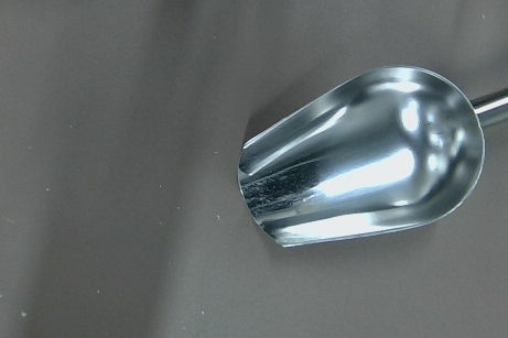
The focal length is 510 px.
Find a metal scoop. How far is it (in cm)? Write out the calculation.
Pixel: (381, 155)
Opposite edges: (402, 67), (424, 223)
Apparent span = √((424 − 402)² + (223 − 67)²) = 158 px
Physical span ≈ 9.8 cm
Depth = focal length × physical span ÷ apparent span = 510 × 9.8 ÷ 158 = 31.6 cm
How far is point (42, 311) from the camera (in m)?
0.33
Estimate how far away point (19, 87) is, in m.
0.34
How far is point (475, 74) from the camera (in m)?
0.34
